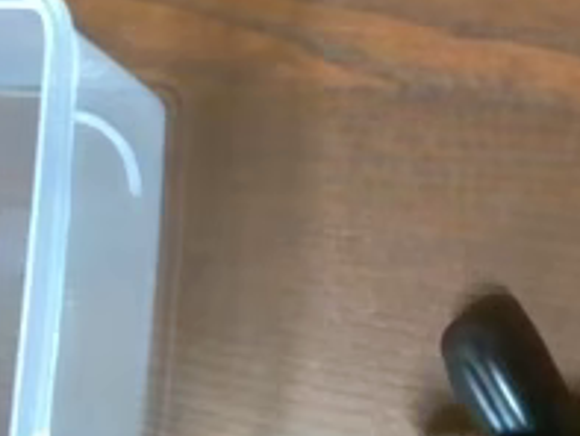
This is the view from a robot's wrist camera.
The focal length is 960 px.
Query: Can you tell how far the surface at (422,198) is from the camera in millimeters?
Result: 305
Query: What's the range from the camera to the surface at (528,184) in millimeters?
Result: 297
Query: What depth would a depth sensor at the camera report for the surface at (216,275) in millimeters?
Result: 319
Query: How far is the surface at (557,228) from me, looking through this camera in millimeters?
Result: 294
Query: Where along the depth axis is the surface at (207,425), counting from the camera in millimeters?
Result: 316
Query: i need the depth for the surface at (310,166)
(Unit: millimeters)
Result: 315
